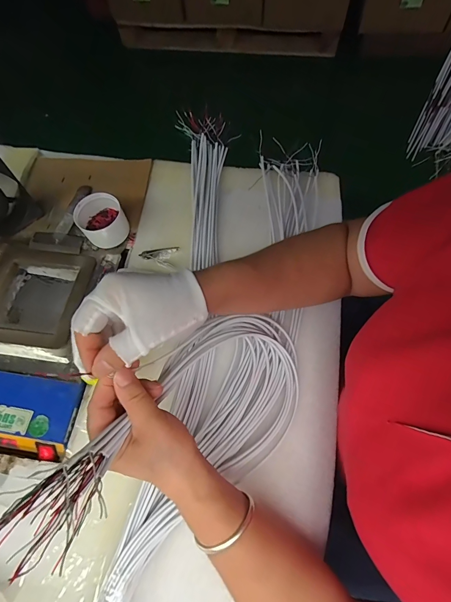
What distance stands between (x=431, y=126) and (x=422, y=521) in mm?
843

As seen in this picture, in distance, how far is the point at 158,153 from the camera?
1.67 m

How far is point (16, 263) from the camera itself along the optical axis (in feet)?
1.61

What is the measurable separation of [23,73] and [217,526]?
1926mm

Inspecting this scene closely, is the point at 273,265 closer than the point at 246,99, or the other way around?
the point at 273,265

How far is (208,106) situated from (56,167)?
5.239 ft

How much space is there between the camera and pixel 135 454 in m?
0.27

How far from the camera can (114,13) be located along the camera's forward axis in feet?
5.51

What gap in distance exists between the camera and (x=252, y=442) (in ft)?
1.24

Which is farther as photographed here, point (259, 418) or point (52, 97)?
point (52, 97)

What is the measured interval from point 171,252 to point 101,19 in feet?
6.29

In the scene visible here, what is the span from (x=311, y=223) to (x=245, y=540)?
1.271ft

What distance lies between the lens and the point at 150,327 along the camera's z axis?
10.65 inches

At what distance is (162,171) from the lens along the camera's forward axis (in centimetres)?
55.0

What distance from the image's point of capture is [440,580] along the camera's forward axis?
212 mm

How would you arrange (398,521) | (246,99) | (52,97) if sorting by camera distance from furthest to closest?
(246,99) → (52,97) → (398,521)

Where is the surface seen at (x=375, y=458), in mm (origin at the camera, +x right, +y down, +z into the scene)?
(127, 133, 283)

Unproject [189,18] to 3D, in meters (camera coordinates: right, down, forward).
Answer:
(-0.183, -1.430, 1.701)

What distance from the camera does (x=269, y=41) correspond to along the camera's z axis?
5.376 ft

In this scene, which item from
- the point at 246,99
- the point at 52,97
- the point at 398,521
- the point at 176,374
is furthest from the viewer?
the point at 246,99

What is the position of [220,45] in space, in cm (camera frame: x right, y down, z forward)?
(-2.5, -129.4, 170.1)

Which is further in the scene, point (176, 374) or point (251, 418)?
point (251, 418)

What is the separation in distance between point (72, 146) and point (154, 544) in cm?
187.3
